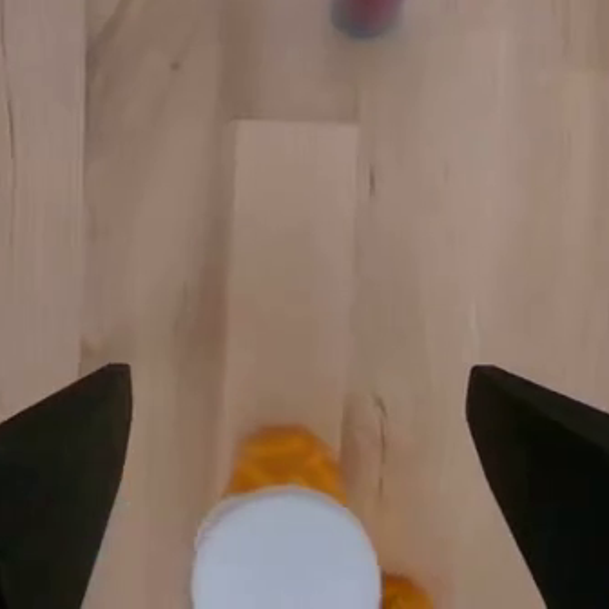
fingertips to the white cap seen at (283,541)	0.049m
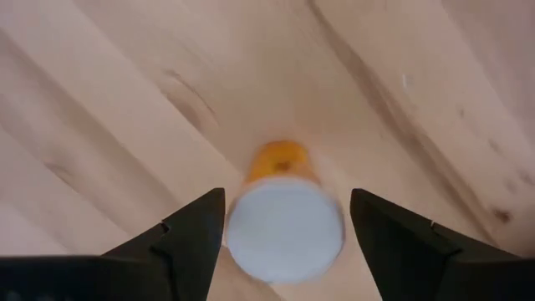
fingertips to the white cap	0.016m
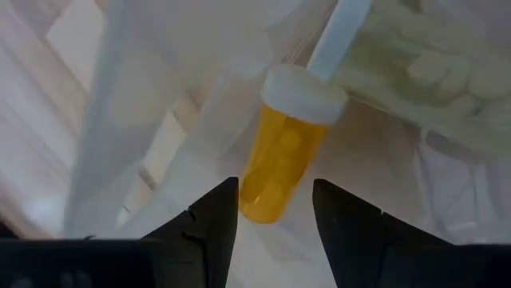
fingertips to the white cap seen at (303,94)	0.046m
